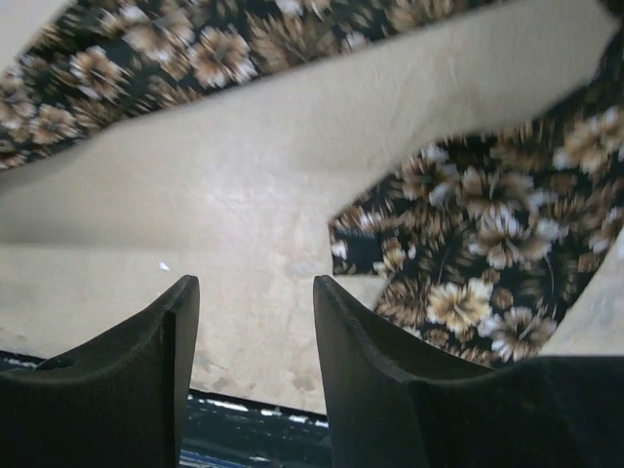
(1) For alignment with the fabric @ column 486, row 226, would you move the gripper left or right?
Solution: Pretty sure it's right.
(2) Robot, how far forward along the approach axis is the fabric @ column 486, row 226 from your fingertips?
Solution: Approximately 0.03m.
